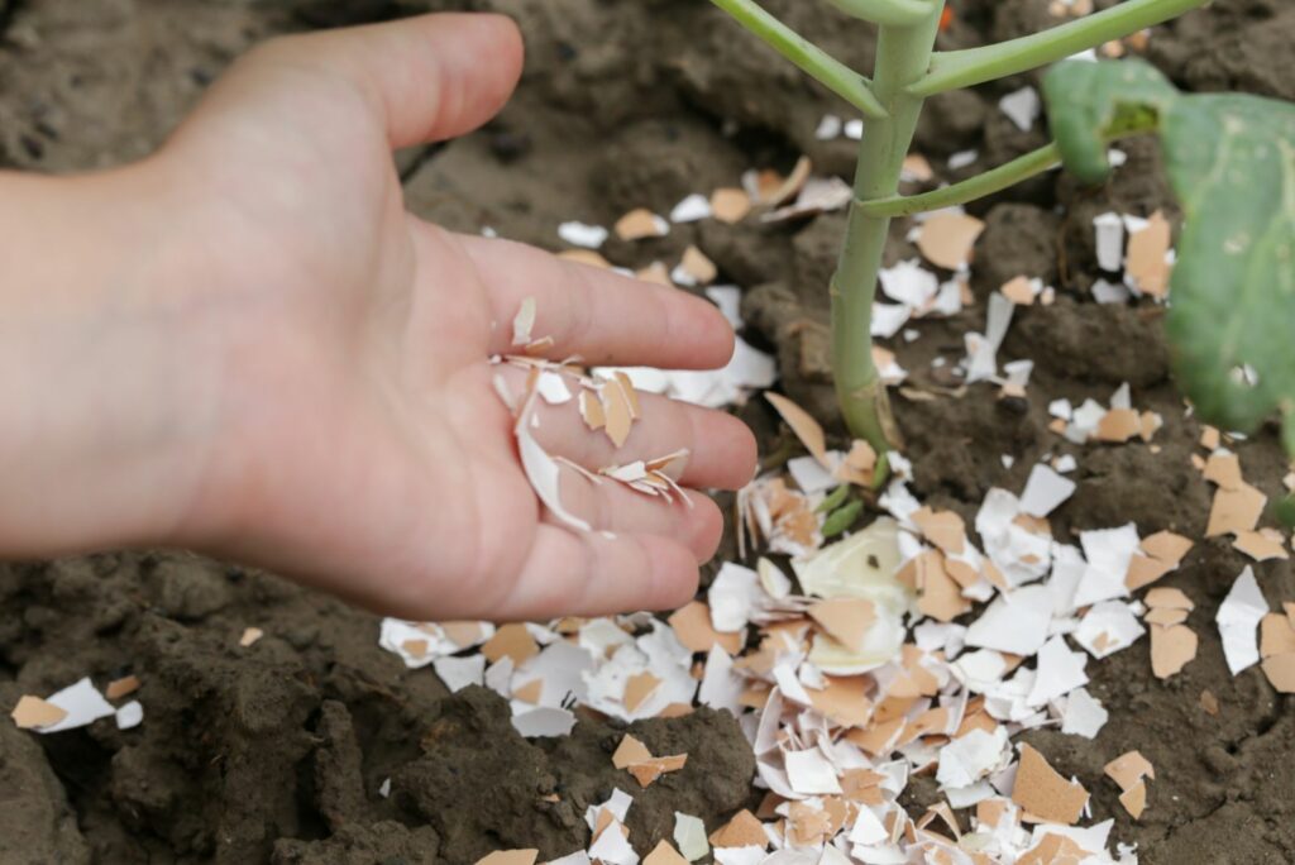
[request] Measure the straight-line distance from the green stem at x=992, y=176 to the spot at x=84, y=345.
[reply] around 17.4 cm
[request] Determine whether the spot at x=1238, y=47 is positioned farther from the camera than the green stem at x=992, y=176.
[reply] yes
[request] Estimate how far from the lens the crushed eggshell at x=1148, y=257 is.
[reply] around 50.7 cm
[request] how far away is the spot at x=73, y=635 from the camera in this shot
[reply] around 47.0 cm
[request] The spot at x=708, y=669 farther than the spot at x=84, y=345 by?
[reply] around 11.1 cm
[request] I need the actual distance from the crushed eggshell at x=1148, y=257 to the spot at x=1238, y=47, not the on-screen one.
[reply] around 6.4 cm
